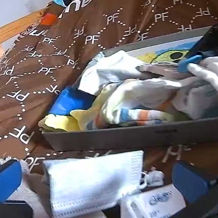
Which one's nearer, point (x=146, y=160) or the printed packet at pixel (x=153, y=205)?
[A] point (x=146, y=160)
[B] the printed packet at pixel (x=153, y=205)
B
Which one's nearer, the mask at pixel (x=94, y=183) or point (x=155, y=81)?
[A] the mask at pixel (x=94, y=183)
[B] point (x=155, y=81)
A
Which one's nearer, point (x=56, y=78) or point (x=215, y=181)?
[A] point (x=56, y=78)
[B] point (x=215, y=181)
B
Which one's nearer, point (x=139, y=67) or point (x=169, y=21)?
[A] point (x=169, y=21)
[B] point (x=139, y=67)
B
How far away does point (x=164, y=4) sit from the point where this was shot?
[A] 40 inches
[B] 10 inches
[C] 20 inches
C
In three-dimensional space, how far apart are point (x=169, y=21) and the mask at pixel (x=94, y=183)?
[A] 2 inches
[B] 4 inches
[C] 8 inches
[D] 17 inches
D
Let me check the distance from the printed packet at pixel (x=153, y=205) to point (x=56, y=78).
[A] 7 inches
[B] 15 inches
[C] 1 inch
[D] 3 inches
B
